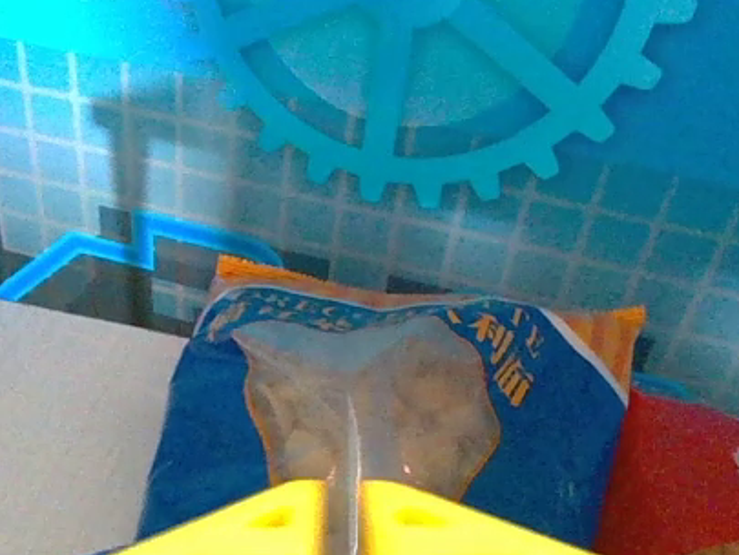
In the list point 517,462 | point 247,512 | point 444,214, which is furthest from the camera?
point 444,214

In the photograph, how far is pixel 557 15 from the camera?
1.218 ft

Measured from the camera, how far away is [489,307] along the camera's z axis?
0.827 feet

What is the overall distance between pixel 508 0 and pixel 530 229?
0.136 metres

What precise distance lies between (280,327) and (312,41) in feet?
0.733

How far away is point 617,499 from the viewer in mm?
240

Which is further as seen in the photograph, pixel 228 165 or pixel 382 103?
pixel 228 165

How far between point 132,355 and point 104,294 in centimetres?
26.4

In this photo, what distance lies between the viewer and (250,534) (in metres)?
0.075

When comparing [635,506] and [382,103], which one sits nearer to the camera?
[635,506]

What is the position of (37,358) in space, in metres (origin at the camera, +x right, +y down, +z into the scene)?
(-0.141, 0.035, 0.297)

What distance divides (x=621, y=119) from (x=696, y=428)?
19.9cm

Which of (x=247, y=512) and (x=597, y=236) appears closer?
(x=247, y=512)

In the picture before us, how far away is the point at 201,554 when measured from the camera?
7.1 centimetres

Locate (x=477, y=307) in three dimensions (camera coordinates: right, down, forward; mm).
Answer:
(37, 10, 251)

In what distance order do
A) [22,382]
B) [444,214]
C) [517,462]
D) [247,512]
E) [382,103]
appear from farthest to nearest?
[444,214] > [382,103] > [22,382] > [517,462] > [247,512]

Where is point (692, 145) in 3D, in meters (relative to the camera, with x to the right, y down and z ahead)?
(0.175, -0.072, 0.393)

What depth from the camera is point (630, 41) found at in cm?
37.1

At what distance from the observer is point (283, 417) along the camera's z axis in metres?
0.218

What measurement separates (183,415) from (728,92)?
1.046 feet

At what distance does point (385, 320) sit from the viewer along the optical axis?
0.249m

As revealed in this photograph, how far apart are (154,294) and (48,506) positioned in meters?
0.307

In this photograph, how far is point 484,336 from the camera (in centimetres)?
24.1
